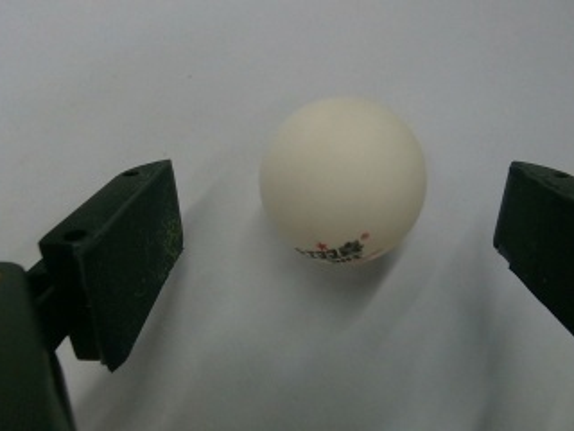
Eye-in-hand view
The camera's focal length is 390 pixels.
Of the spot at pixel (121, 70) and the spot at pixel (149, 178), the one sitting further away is the spot at pixel (121, 70).
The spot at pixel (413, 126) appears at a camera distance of 125 mm.
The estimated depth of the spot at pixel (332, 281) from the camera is 105 mm.
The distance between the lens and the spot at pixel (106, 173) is 110 mm.
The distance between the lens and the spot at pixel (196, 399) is 92 mm.
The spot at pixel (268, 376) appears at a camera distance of 95 mm.
